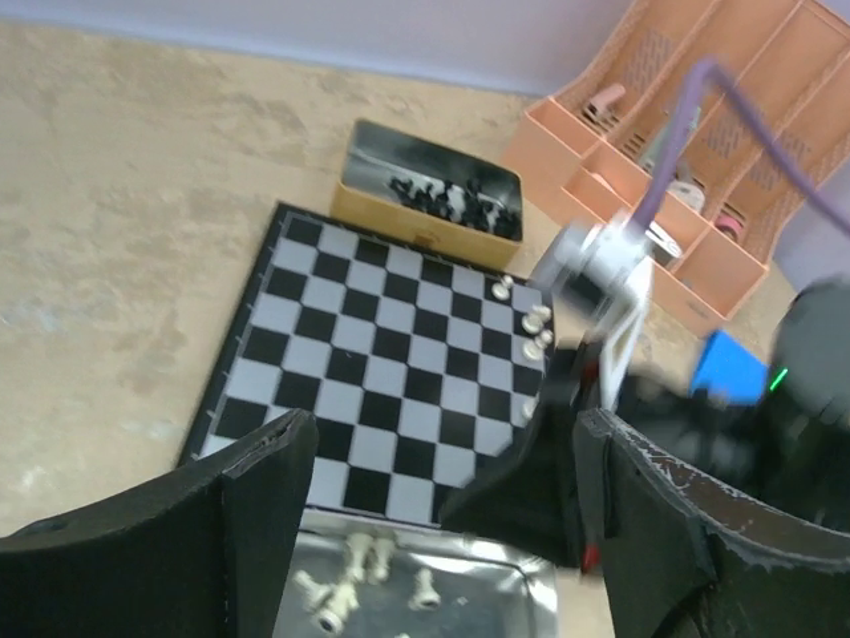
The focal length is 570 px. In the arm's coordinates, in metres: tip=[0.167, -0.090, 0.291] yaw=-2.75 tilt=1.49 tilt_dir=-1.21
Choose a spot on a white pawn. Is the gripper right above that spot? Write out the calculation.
White pawn: at (425, 598)
Spot straight below the gripper: (297, 615)
Error right in the picture ≈ 0.083 m
Error up in the picture ≈ 0.019 m
Picture right, in the arm's axes = (cos(yaw), sin(yaw)) = (cos(-2.75), sin(-2.75)) = (-0.924, -0.382)
Picture up, in the arm's axes = (-sin(yaw), cos(yaw)) = (0.382, -0.924)
Move = error right × picture right + error up × picture up = 0.083 × (-0.924, -0.382) + 0.019 × (0.382, -0.924) = (-0.069, -0.049) m
Goal = tip + move = (0.167, -0.090) + (-0.069, -0.049) = (0.098, -0.139) m
Distance to move = √((-0.069)² + (-0.049)²) = 0.085 m
Lined up (within 0.02 m)? 0.085 ≥ 0.02, so no
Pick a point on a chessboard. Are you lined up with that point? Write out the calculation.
Chessboard: at (373, 339)
Spot straight below the gripper: (297, 615)
Error right in the picture ≈ 0.020 m
Error up in the picture ≈ 0.209 m
Picture right, in the arm's axes = (cos(yaw), sin(yaw)) = (cos(-2.75), sin(-2.75)) = (-0.924, -0.382)
Picture up, in the arm's axes = (-sin(yaw), cos(yaw)) = (0.382, -0.924)
Move = error right × picture right + error up × picture up = 0.020 × (-0.924, -0.382) + 0.209 × (0.382, -0.924) = (0.061, -0.201) m
Goal = tip + move = (0.167, -0.090) + (0.061, -0.201) = (0.228, -0.291) m
Distance to move = √(0.061² + (-0.201)²) = 0.210 m
Lined up (within 0.02 m)? 0.210 ≥ 0.02, so no
